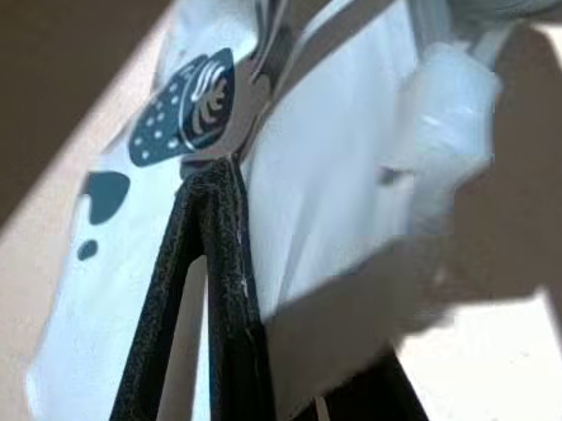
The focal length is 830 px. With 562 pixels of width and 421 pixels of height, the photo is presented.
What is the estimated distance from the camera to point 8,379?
240 millimetres

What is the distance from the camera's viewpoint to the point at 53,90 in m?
0.268

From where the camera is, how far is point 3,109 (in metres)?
0.267

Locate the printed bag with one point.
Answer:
[336, 165]

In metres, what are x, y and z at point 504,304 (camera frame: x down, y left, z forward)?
(0.026, -0.060, 0.237)

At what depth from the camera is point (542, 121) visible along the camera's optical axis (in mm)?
251

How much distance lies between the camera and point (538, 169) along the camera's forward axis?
247 mm

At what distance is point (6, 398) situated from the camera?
23.9 cm

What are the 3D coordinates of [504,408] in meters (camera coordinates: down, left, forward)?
(0.053, -0.059, 0.229)

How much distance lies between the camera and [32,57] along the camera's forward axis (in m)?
0.272

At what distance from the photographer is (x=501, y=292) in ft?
0.780
